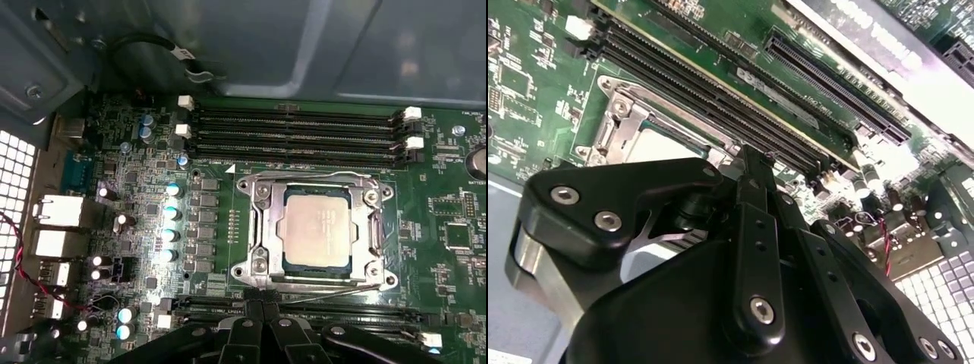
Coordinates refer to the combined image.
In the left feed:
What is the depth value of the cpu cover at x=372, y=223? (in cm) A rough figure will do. 19 cm
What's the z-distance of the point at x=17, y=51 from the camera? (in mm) 124 mm
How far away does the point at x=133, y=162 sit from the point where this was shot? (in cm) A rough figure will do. 20 cm
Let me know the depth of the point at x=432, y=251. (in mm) 189 mm
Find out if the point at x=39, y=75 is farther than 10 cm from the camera yep
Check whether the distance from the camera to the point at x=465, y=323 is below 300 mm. yep
